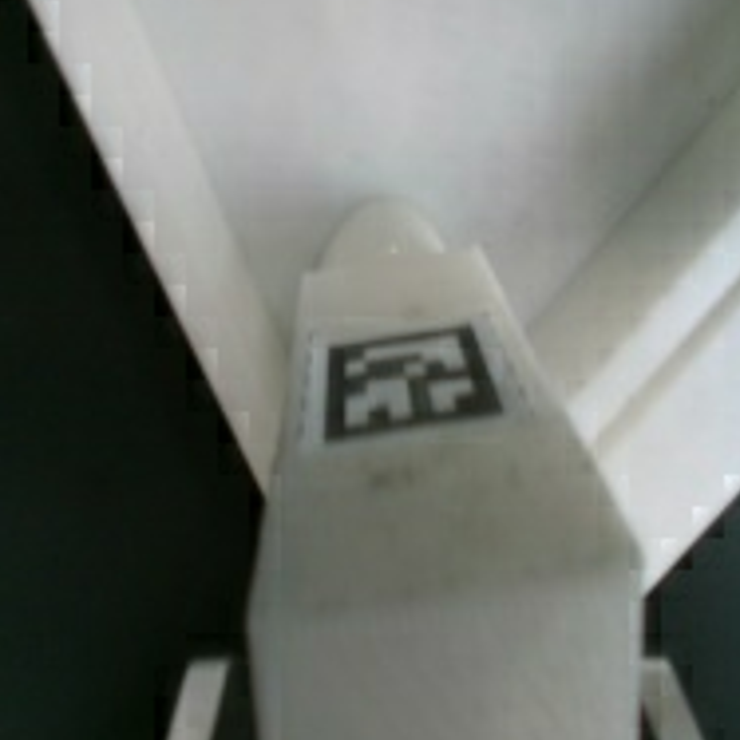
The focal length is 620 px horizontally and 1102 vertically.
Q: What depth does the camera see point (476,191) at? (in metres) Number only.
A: 0.134
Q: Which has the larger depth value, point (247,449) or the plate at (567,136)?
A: plate at (567,136)
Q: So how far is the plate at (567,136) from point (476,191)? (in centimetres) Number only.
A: 2.1
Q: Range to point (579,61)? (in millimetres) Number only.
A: 131
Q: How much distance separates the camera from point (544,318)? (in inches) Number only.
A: 5.5
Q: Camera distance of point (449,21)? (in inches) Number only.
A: 5.0
